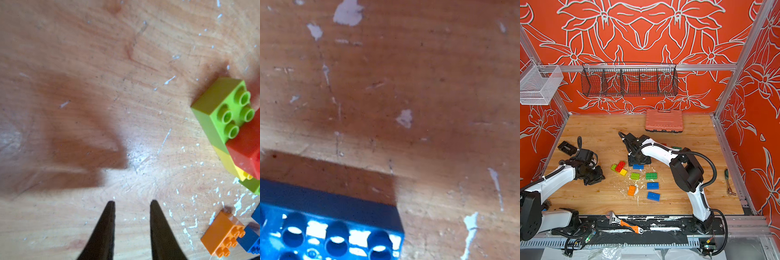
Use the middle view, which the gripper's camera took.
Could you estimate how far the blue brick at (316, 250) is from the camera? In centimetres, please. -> Roughly 11.2 cm.
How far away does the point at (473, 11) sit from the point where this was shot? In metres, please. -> It's 0.120 m away.
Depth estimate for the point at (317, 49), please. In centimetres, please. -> Depth: 11.5 cm.
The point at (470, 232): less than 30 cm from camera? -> Yep
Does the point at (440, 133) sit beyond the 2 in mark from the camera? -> Yep
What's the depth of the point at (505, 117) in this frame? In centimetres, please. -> 13.1 cm, roughly.
